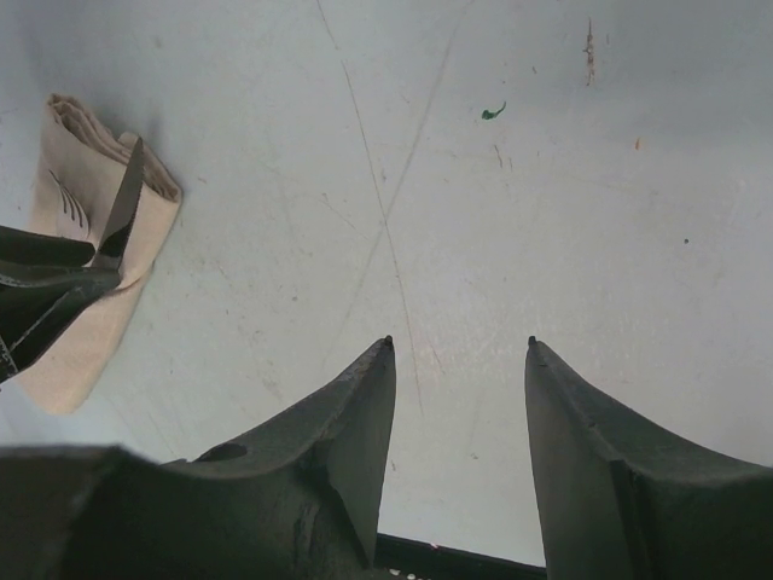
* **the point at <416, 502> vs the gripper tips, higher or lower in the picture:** lower
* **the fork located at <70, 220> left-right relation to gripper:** left
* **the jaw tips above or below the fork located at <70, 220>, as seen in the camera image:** below
